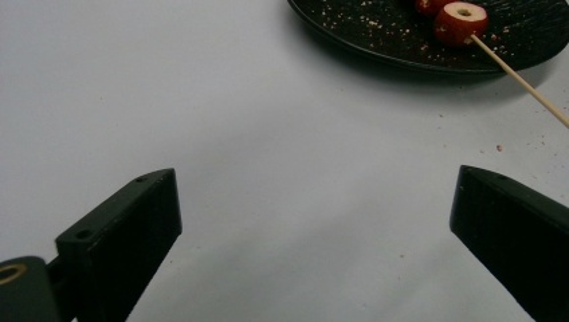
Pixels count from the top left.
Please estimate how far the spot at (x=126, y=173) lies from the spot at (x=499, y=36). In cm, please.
25.6 cm

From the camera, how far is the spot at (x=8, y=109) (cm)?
17.0 cm

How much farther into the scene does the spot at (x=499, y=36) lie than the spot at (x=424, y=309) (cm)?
9.0 cm

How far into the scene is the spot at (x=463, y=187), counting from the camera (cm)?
8.6 cm

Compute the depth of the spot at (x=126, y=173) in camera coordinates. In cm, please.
14.6 cm

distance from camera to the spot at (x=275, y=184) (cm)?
14.5 cm

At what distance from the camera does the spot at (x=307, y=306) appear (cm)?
11.3 cm

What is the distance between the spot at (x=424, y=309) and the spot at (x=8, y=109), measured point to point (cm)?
24.1 cm

